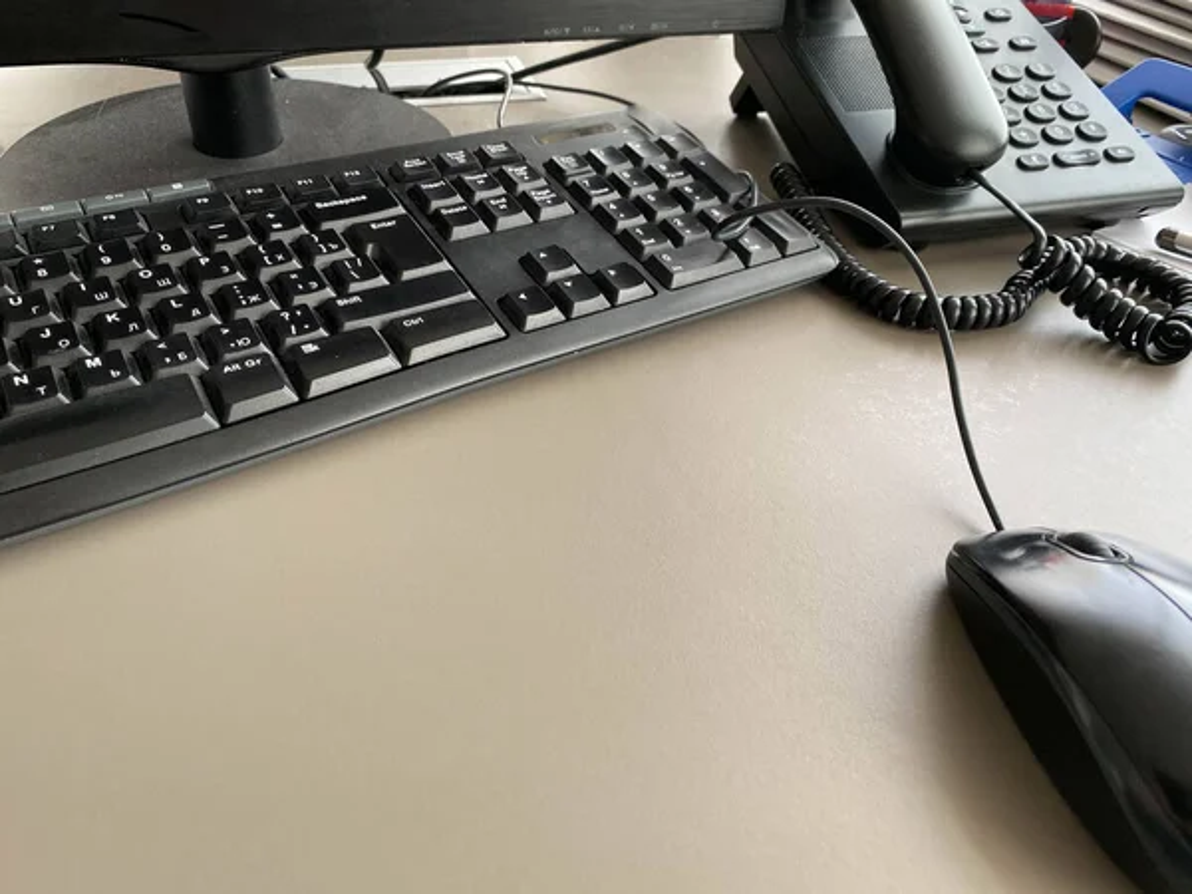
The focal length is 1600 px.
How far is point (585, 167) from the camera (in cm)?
58.9
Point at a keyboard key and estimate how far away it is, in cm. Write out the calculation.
Pixel: (394, 300)
Edges: (324, 316), (465, 285)
Span in pixels = √((465 - 324)² + (316 - 285)²) = 144 px
Actual span ≈ 4.6 cm
Distance = focal length × actual span / span in pixels = 1600 × 4.6 / 144 = 51.1 cm
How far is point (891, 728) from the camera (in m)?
0.430
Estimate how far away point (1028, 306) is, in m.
0.586
